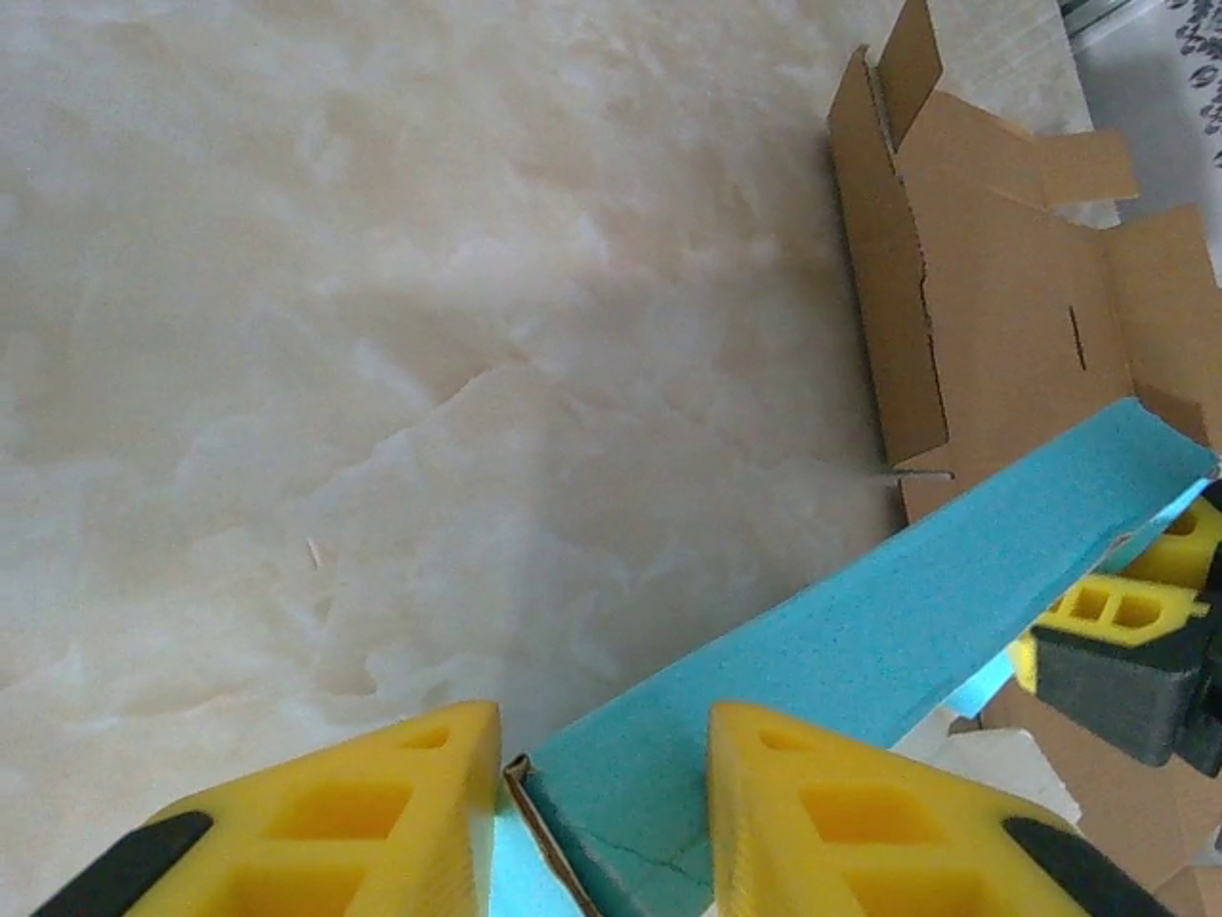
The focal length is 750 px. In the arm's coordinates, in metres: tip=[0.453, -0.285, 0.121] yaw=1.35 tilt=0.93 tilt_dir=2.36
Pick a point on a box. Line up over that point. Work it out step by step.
Box: pixel (1012, 316)
Going straight down, the gripper lands at: (604, 739)
Error right in the image ≈ 0.311 m
Error up in the image ≈ 0.188 m
Image right, in the arm's axes = (cos(yaw), sin(yaw)) = (cos(1.35), sin(1.35)) = (0.219, 0.976)
Image up, in the arm's axes = (-sin(yaw), cos(yaw)) = (-0.976, 0.219)
Move = error right · image right + error up · image up = 0.311 · (0.219, 0.976) + 0.188 · (-0.976, 0.219) = (-0.115, 0.345) m
New position = tip + move = (0.453, -0.285) + (-0.115, 0.345) = (0.338, 0.060) m
Length of the move = √((-0.115)² + 0.345²) = 0.364 m
Lined up before moving (within 0.02 m)? 0.364 ≥ 0.02, so no
